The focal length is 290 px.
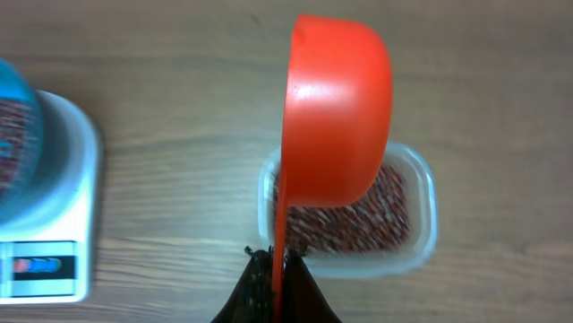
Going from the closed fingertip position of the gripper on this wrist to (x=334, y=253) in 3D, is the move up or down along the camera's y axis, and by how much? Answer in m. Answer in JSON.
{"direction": "down", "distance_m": 0.055}

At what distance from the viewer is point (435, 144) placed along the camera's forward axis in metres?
0.34

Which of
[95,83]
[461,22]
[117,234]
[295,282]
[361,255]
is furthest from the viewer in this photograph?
[461,22]

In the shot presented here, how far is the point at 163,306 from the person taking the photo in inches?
12.03

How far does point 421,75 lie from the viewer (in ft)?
1.17

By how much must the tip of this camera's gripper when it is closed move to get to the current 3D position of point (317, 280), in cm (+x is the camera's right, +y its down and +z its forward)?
(3.6, 9.5, 21.9)

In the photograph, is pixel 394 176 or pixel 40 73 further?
pixel 40 73

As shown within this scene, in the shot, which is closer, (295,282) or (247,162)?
(295,282)

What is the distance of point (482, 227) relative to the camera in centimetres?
32.8

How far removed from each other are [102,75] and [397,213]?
0.37m

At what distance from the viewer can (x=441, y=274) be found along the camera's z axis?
1.044 ft

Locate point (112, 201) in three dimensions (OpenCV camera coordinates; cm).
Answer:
(-19.1, 4.6, 32.1)

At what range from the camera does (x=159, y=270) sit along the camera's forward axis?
12.25 inches

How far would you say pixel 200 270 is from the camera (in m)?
0.31

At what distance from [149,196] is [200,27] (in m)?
0.21

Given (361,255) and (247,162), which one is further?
(247,162)

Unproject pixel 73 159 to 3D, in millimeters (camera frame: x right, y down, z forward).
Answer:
(-212, -1, 291)

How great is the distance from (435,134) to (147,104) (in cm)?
34.3

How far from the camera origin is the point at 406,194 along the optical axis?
0.29 m

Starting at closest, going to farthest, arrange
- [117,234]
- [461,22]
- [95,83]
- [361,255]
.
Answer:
1. [361,255]
2. [117,234]
3. [95,83]
4. [461,22]

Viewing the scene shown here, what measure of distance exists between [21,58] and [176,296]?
1.106 ft

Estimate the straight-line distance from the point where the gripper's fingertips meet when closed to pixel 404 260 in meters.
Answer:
0.21

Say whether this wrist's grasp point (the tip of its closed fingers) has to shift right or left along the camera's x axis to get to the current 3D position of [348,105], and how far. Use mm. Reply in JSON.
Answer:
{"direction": "right", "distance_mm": 19}

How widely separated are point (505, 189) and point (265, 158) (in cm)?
28.2

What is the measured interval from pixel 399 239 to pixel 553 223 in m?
0.20

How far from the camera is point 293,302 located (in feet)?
0.20

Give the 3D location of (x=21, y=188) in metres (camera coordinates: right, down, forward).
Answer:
(-0.207, 0.022, 0.226)
